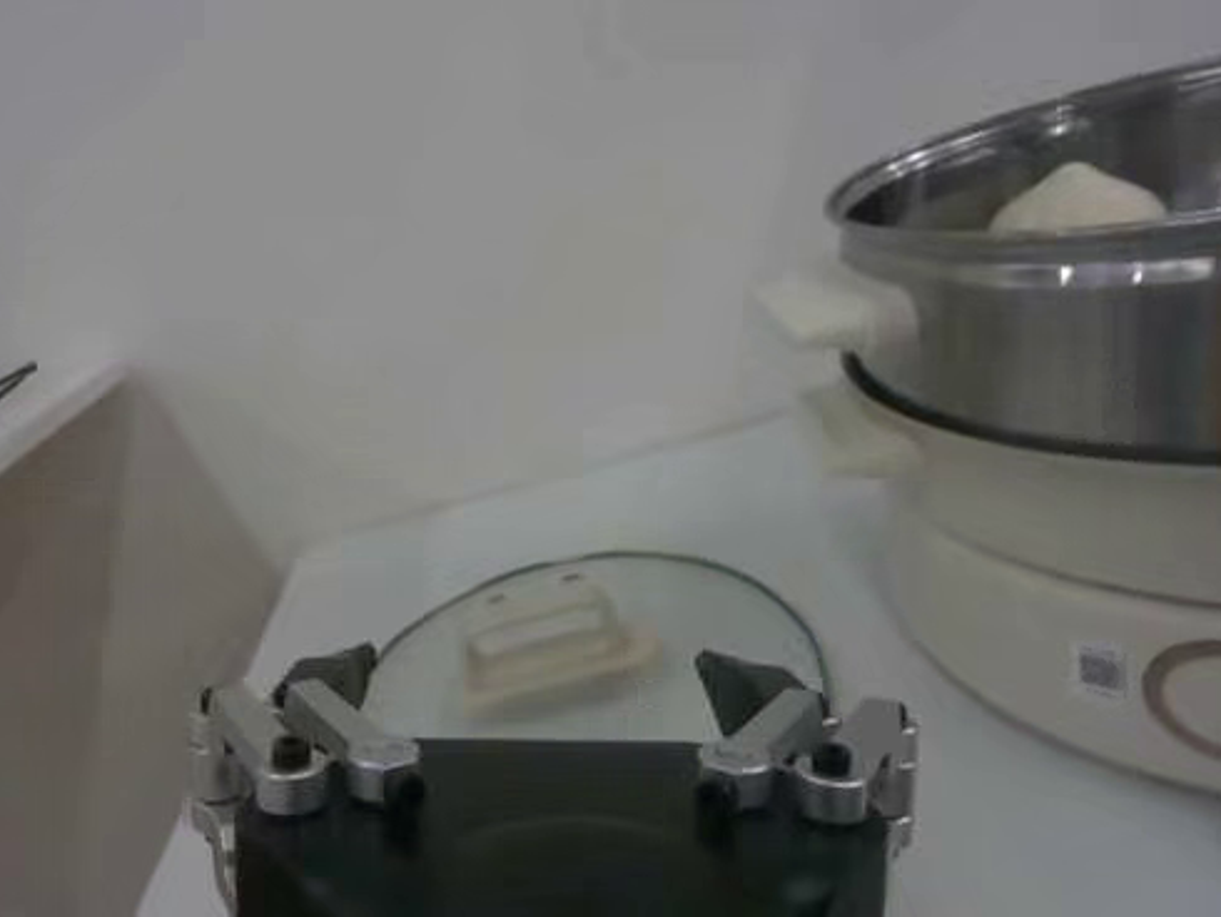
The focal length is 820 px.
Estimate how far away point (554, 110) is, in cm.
58.4
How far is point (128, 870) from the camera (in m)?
0.89
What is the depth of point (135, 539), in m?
0.72
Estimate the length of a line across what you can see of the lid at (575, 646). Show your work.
Physical span ≈ 26.1 cm
Opposite edges: (390, 643), (819, 650)
Apparent span = √((819 - 390)² + (650 - 643)²) = 429 px
